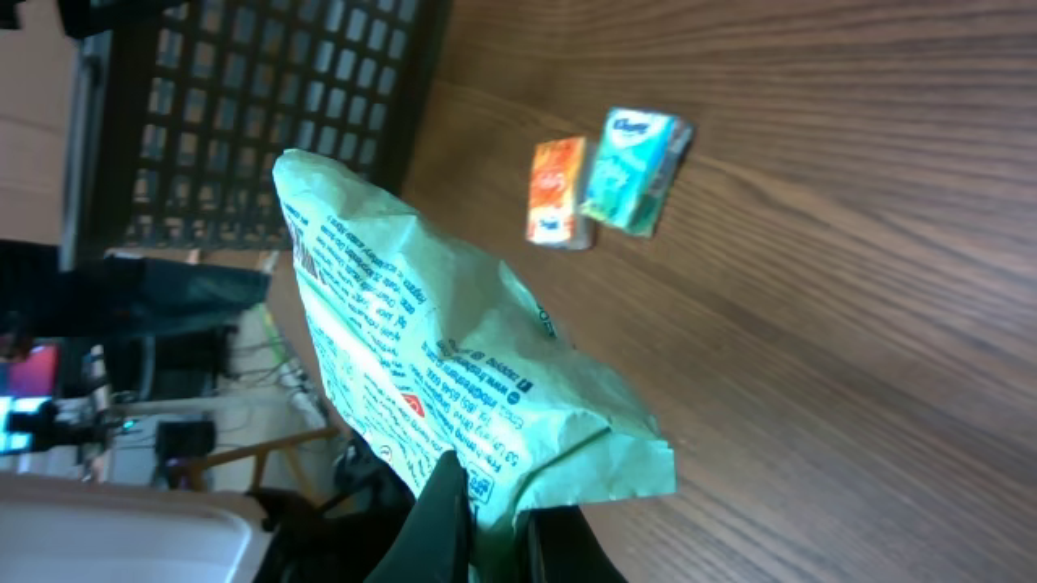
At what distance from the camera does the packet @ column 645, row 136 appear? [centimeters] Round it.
Approximately 32 cm
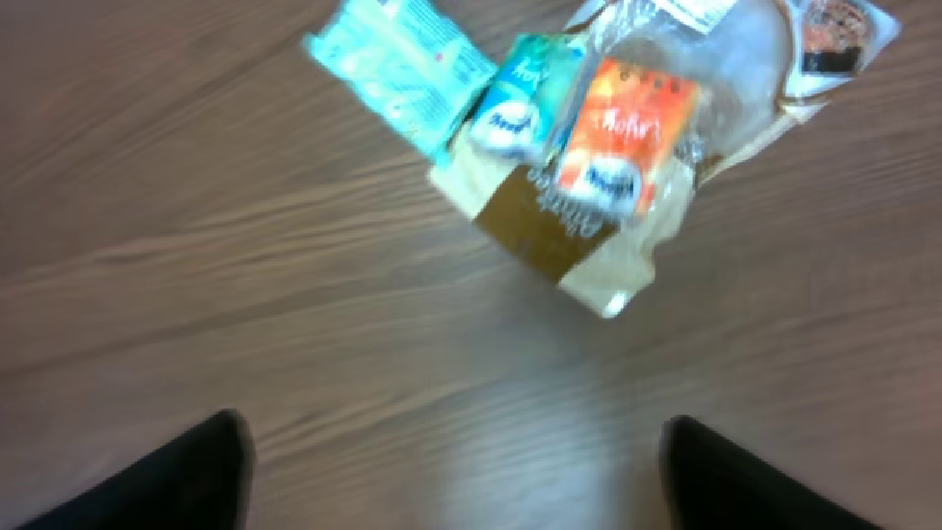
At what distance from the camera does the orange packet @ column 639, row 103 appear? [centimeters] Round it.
Approximately 24 cm
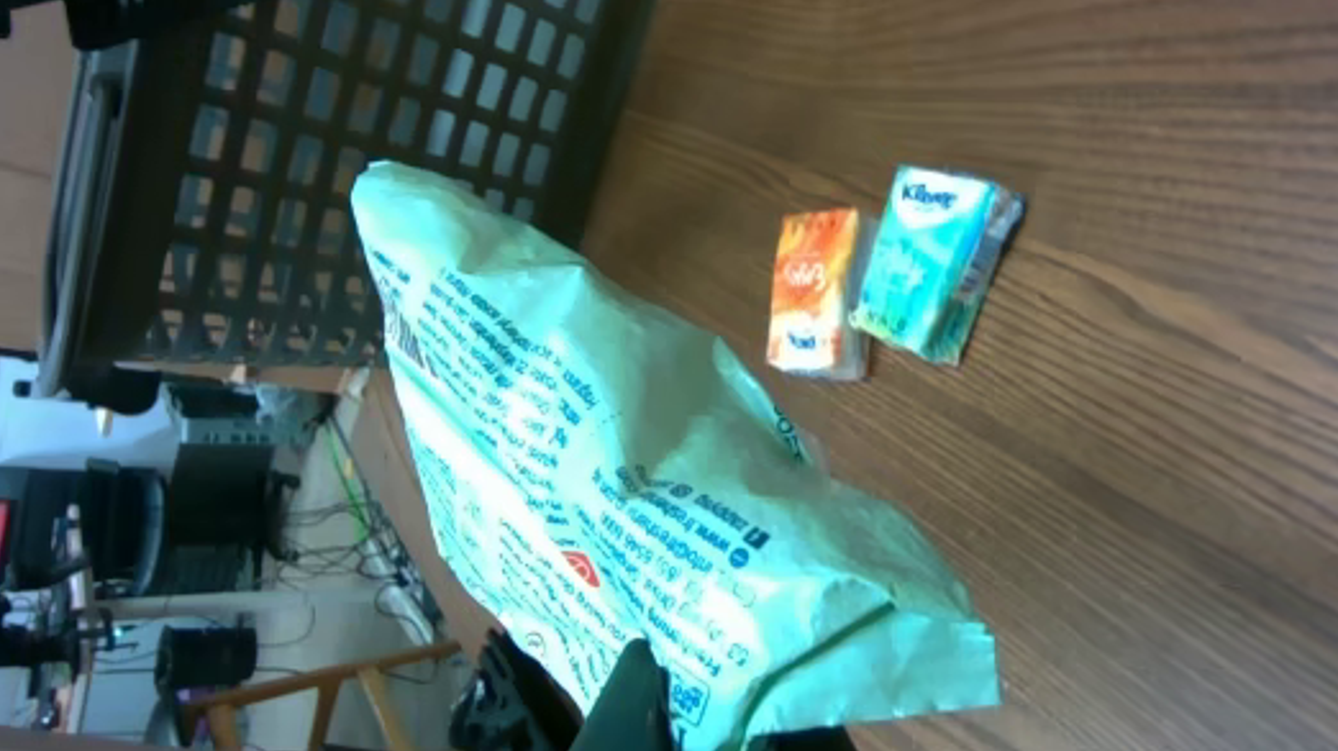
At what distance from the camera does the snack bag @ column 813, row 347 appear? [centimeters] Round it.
Approximately 37 cm
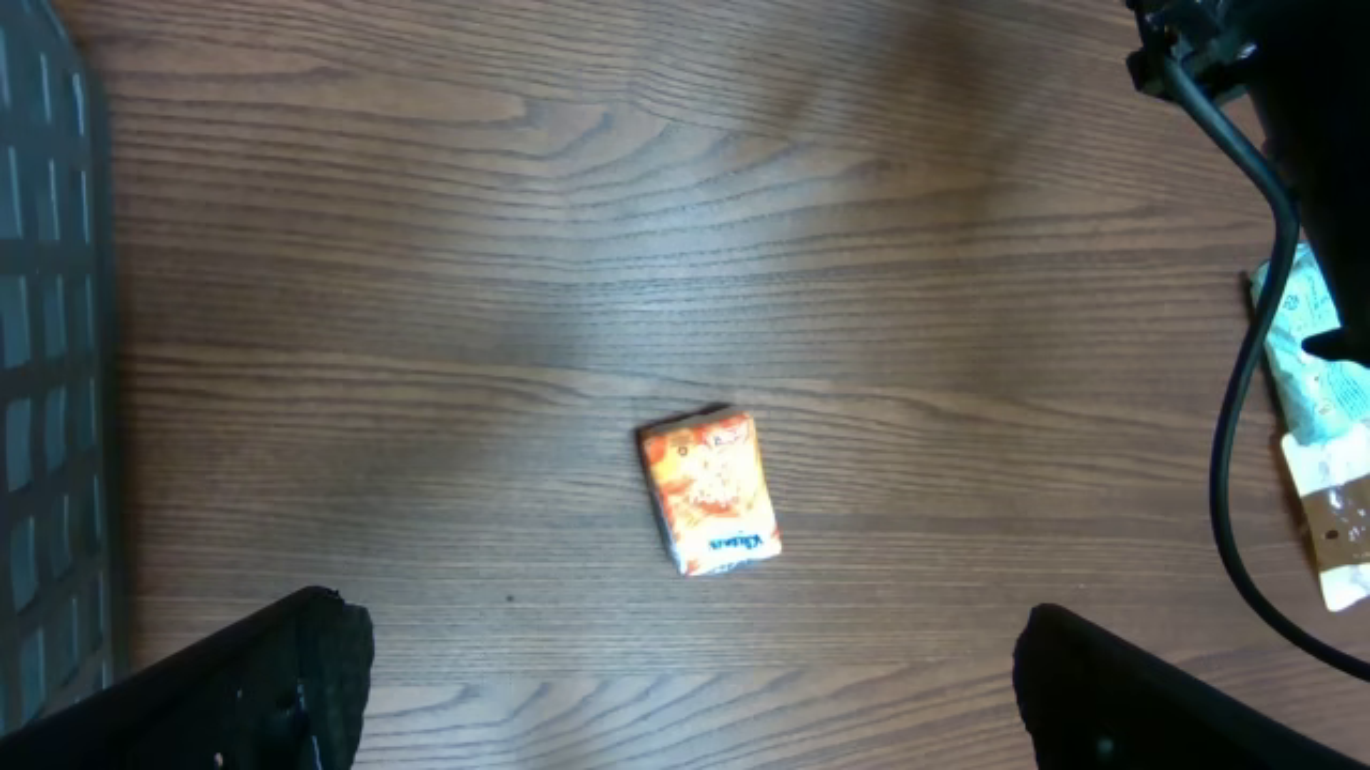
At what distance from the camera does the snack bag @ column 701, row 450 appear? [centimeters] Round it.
Approximately 32 cm
